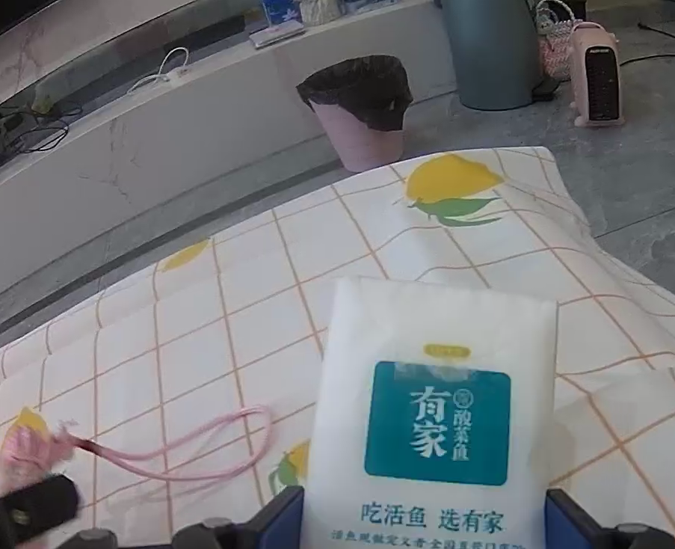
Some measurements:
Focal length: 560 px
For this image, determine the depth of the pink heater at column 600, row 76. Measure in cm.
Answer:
111.1 centimeters
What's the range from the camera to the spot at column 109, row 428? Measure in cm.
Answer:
29.9 centimeters
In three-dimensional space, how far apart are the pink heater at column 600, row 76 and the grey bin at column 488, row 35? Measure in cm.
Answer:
31.4 centimeters
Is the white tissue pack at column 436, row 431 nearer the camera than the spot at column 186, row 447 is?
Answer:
yes
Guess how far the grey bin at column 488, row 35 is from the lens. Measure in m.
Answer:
1.290 meters
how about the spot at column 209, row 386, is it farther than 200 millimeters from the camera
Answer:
yes
